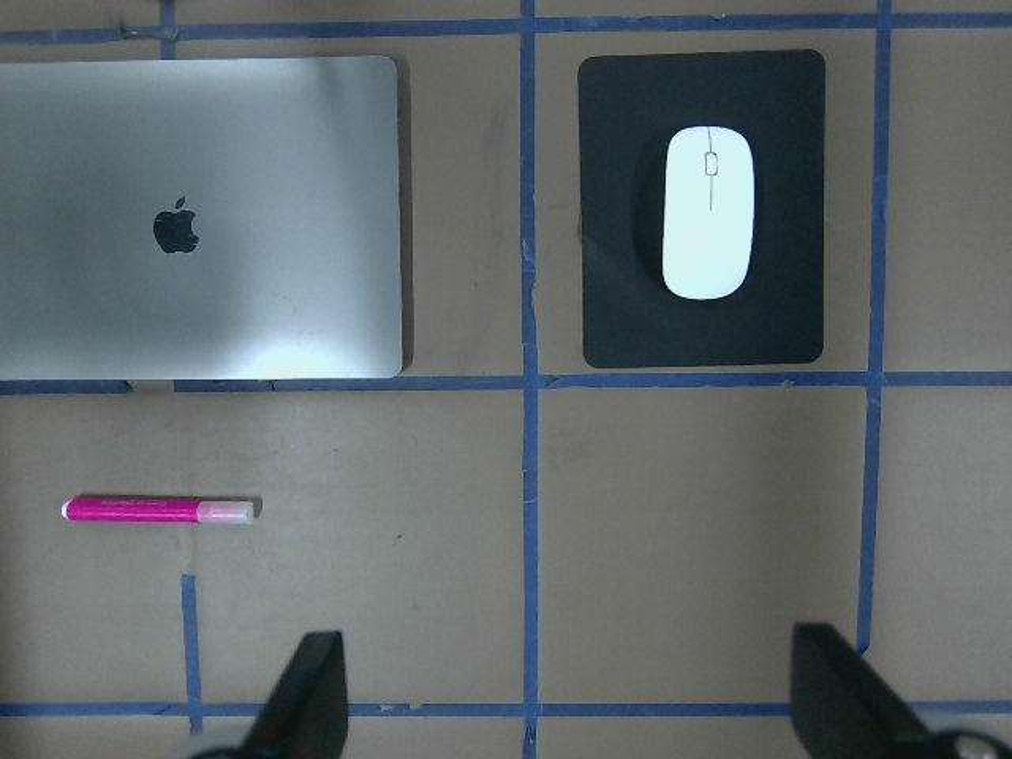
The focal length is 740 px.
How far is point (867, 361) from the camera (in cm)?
51.0
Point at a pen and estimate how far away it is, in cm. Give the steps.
Position in the image: (158, 511)
Edge pixels: (62, 508), (253, 512)
Size in the image = √((253 - 62)² + (512 - 508)²) = 191 px
Real size ≈ 13.4 cm
Depth = focal length · real size / size in the image = 740 · 13.4 / 191 = 51.9 cm
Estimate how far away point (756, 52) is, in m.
0.491
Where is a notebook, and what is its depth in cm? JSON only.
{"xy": [285, 220], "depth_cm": 50.0}
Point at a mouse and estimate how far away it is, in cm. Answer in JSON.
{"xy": [710, 211], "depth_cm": 48.0}
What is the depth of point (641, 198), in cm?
50.1
